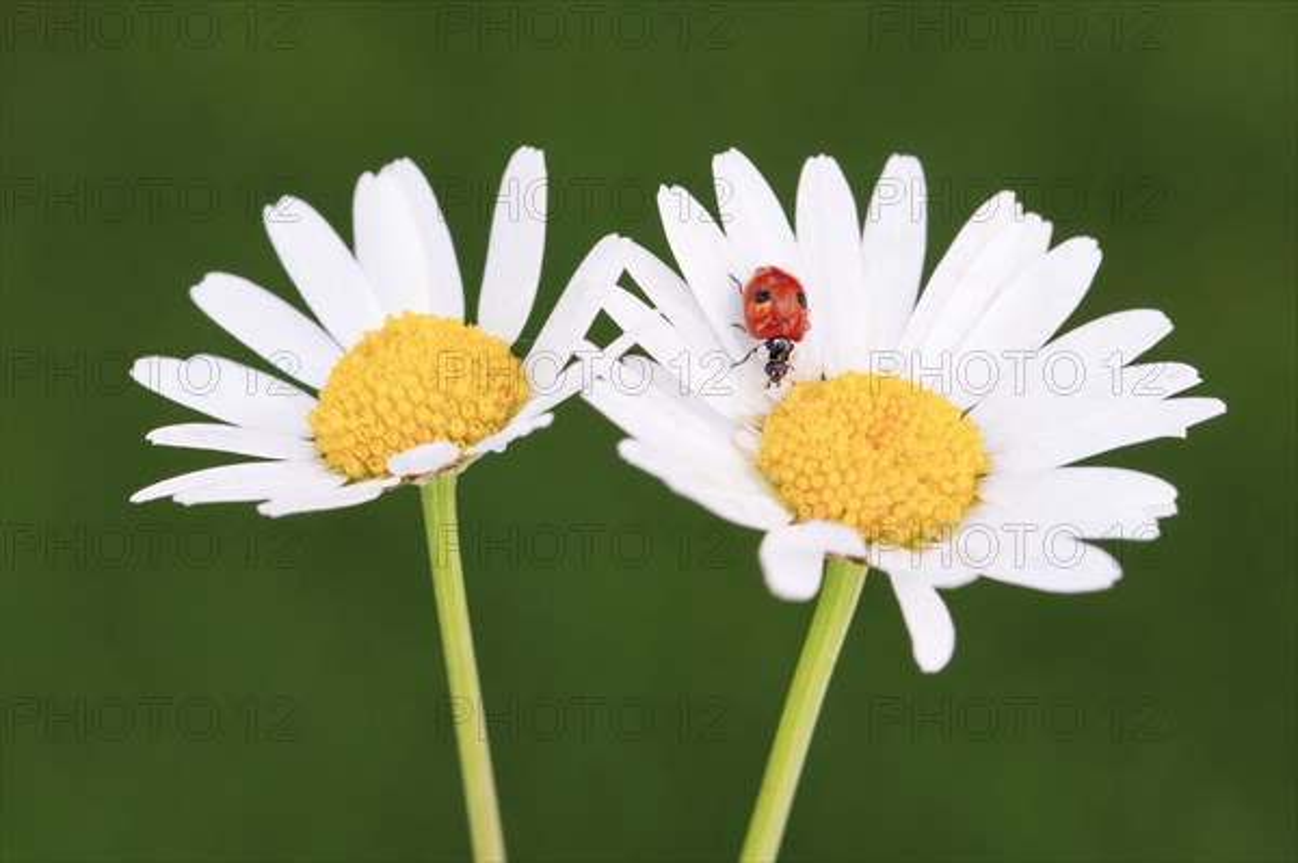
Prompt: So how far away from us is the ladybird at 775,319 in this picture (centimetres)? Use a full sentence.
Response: The ladybird at 775,319 sits 13.6 cm from the camera.

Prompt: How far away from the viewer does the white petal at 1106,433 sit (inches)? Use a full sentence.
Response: The camera is separated from the white petal at 1106,433 by 5.4 in.

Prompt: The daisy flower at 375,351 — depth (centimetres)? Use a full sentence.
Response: The camera sees the daisy flower at 375,351 at a depth of 14.6 cm.

